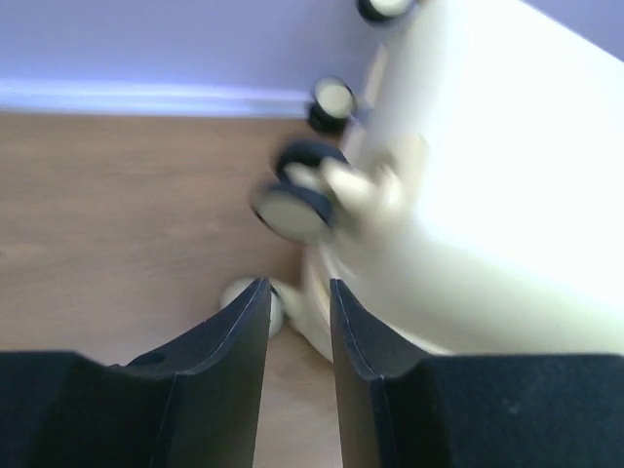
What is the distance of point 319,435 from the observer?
35.6 cm

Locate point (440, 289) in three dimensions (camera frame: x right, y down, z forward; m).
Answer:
(0.074, 0.029, 0.223)

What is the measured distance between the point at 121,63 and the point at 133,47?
1.03 inches

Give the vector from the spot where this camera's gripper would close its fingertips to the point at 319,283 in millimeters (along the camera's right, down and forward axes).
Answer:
(10, 16, 146)

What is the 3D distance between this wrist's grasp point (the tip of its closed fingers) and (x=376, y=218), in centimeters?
8.4

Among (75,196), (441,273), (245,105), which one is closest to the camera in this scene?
(441,273)

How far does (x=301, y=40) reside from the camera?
444mm

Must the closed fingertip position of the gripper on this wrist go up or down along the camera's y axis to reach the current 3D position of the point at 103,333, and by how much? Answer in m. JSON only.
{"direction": "down", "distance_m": 0.065}

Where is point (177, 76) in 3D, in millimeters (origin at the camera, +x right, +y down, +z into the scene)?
(-159, -188, 440)

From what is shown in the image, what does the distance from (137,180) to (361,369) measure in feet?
1.290

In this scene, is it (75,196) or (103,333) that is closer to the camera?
(103,333)

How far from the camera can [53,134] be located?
38.6 cm

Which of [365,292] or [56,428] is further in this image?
[365,292]

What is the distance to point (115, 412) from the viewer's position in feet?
0.132

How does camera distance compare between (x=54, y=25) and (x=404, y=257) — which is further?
(x=54, y=25)

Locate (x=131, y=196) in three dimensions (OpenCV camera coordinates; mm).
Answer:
(-187, -43, 388)

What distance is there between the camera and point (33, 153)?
371 mm

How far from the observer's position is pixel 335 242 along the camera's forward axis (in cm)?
25.7

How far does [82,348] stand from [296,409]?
197 mm

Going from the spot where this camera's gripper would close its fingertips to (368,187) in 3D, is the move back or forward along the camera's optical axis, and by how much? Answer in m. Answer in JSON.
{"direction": "forward", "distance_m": 0.068}

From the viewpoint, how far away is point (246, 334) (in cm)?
9.3

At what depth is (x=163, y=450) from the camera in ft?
0.173

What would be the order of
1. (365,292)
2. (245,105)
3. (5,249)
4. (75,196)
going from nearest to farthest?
1. (365,292)
2. (5,249)
3. (75,196)
4. (245,105)

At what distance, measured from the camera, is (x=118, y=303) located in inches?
13.59

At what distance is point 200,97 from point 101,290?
0.252m

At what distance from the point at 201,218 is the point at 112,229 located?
85 millimetres

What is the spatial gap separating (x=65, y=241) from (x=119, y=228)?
1.83 inches
